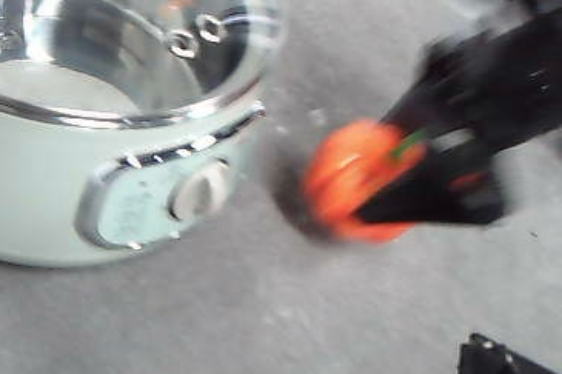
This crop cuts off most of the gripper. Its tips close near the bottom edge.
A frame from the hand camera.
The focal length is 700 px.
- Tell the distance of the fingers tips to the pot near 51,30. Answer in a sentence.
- The Euclidean distance from the gripper fingertips to the pot near 51,30 is 40.1 centimeters.
